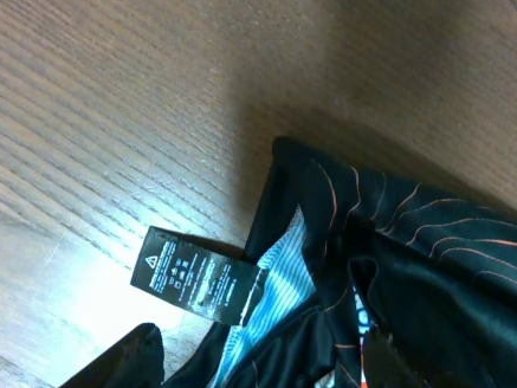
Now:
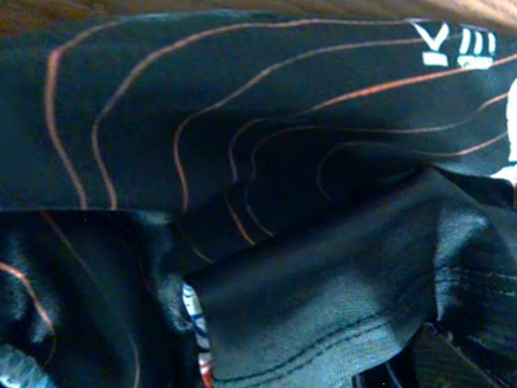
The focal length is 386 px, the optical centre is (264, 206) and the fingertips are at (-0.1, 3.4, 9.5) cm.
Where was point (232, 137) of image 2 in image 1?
[437, 241]
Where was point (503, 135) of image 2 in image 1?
out of view
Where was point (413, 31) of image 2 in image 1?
out of view
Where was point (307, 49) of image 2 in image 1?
[480, 217]
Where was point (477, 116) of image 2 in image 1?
out of view
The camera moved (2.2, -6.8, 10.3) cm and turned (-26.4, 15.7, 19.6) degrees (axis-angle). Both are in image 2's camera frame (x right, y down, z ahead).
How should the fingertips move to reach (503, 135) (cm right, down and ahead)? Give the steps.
Same point in image 1: out of view, so can't triangulate
Depth by eye ≈ 12.2 cm
Right of the camera = (x - centre x) × depth / focal length = (503 - 264) × 12.2 / 386 = 7.6 cm
Down from the camera = (y - centre y) × depth / focal length = (135 - 206) × 12.2 / 386 = -2.2 cm
Offset = (right, down, depth) - fingertips = (7.6, -2.2, 12.2) - (-0.1, 3.4, 9.5) = (7.7, -5.6, 2.7) cm
Between the fingers? no
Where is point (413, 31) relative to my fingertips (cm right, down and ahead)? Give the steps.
Same point in image 1: out of view, so can't triangulate
Depth by eye ≈ 9.3 cm
Right of the camera = (x - centre x) × depth / focal length = (413 - 264) × 9.3 / 386 = 3.6 cm
Down from the camera = (y - centre y) × depth / focal length = (31 - 206) × 9.3 / 386 = -4.2 cm
Offset = (right, down, depth) - fingertips = (3.6, -4.2, 9.3) - (-0.1, 3.4, 9.5) = (3.7, -7.6, -0.2) cm
Between the fingers? no
